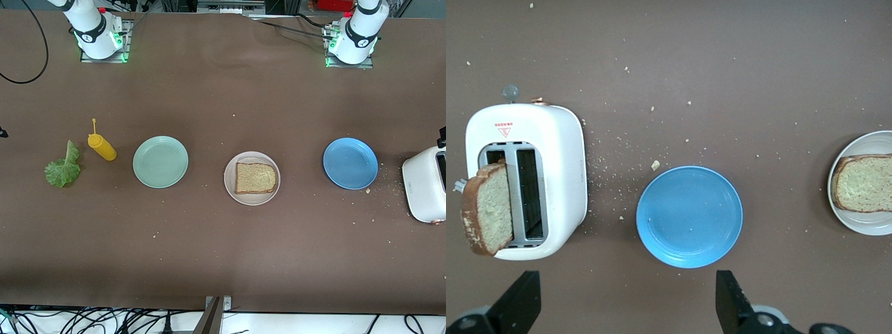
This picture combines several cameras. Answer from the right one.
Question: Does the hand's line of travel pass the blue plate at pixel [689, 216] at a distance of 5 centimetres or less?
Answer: no

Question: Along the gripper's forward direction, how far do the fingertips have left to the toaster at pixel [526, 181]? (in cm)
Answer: Roughly 26.8 centimetres ahead of the tips.

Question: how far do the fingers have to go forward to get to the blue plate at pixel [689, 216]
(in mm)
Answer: The blue plate at pixel [689, 216]: 404 millimetres.

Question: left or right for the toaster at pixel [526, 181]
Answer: Left, I think.

